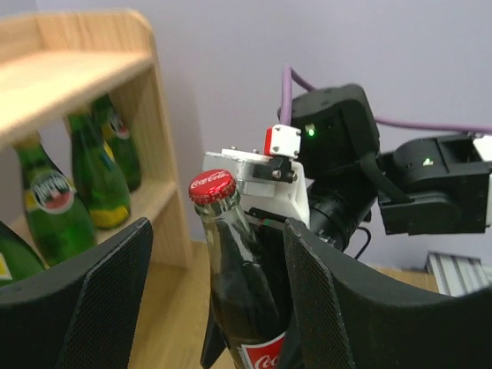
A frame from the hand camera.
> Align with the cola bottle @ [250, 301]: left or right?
Right
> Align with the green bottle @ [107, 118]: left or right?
Left
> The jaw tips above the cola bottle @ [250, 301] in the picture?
Yes
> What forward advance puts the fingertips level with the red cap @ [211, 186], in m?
0.040 m
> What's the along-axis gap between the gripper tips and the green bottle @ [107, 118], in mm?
313 mm
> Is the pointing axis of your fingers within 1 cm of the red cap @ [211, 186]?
No
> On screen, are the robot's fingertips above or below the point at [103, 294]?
Above
